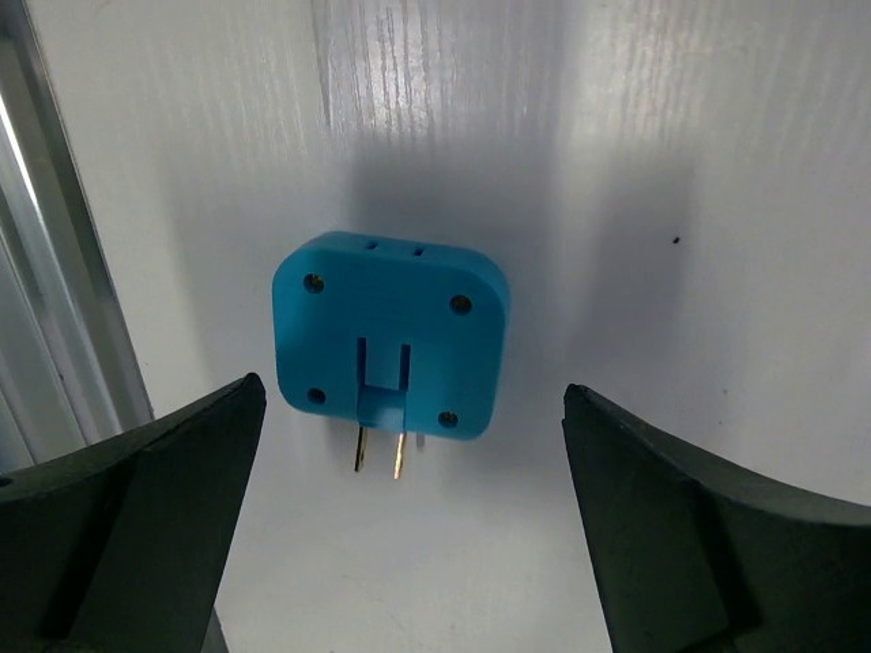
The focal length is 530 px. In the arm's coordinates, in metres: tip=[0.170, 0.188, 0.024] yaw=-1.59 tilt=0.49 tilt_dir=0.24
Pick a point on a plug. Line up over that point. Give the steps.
Plug: pixel (391, 325)
Spot straight below the gripper: (413, 390)
Offset right in the image ≈ -0.005 m
Offset up in the image ≈ 0.020 m
Image right, in the arm's axes = (cos(yaw), sin(yaw)) = (cos(-1.59), sin(-1.59)) = (-0.019, -1.000)
Image up, in the arm's axes = (-sin(yaw), cos(yaw)) = (1.000, -0.019)
Move = offset right × image right + offset up × image up = -0.005 × (-0.019, -1.000) + 0.020 × (1.000, -0.019) = (0.020, 0.005) m
Goal = tip + move = (0.170, 0.188) + (0.020, 0.005) = (0.190, 0.193) m
Distance to move = √(0.020² + 0.005²) = 0.021 m
Lined up to begin with (within 0.02 m)? 0.021 ≥ 0.02, so no
